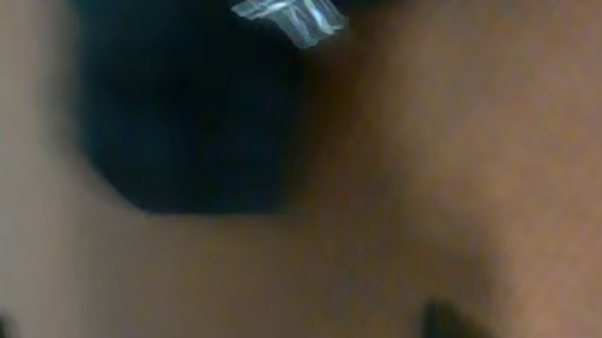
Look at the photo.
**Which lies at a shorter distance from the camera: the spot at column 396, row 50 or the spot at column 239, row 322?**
spot at column 396, row 50

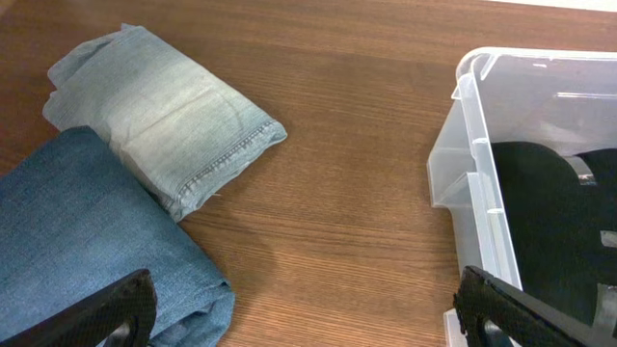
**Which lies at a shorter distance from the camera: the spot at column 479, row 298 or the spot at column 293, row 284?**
spot at column 479, row 298

